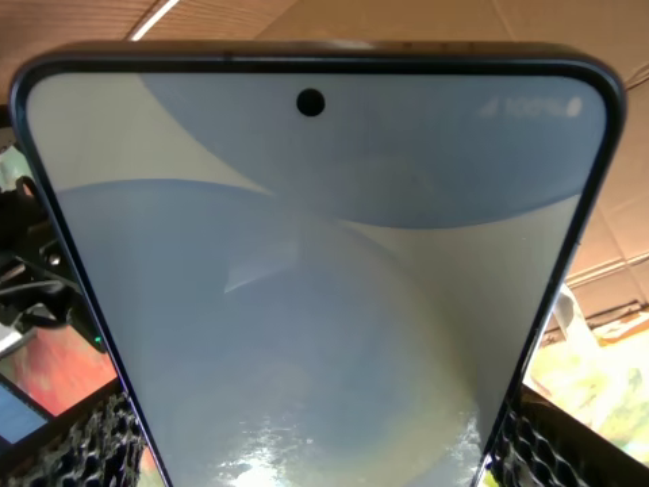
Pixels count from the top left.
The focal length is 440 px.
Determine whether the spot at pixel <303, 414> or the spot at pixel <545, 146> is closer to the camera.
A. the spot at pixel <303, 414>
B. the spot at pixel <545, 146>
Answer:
B. the spot at pixel <545, 146>
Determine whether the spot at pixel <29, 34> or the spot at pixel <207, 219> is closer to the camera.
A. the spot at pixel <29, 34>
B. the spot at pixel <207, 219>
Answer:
B. the spot at pixel <207, 219>
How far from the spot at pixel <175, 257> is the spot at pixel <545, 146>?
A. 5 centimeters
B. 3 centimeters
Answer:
A. 5 centimeters
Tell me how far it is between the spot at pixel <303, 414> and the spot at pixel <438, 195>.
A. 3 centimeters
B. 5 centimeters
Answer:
B. 5 centimeters
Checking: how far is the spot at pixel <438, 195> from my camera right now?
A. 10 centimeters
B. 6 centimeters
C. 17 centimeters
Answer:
B. 6 centimeters
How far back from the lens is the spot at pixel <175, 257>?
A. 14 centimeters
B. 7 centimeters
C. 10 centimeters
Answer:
B. 7 centimeters
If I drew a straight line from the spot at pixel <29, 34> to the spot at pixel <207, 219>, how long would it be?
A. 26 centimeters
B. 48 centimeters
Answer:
B. 48 centimeters
